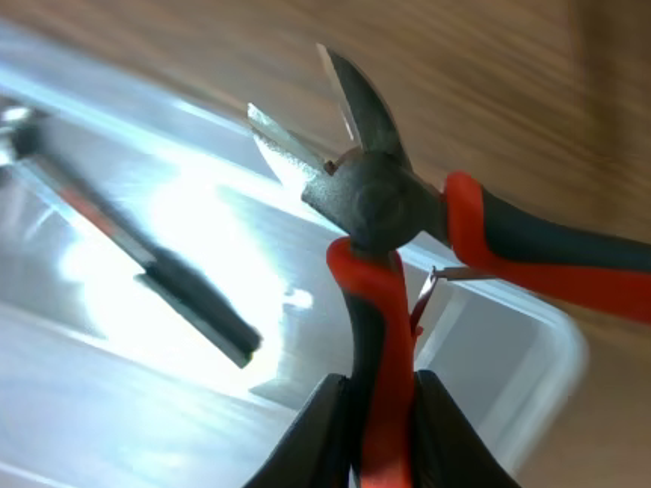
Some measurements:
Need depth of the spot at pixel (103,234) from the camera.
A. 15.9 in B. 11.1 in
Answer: B
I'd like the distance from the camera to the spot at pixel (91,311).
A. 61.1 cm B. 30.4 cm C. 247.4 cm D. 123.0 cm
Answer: B
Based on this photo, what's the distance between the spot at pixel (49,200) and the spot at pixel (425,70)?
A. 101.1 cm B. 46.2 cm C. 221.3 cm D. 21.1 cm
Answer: D
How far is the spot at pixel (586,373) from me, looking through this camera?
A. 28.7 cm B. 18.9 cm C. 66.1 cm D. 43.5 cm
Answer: A
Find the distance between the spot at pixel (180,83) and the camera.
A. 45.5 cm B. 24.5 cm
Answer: B
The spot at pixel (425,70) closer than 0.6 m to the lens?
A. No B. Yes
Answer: B
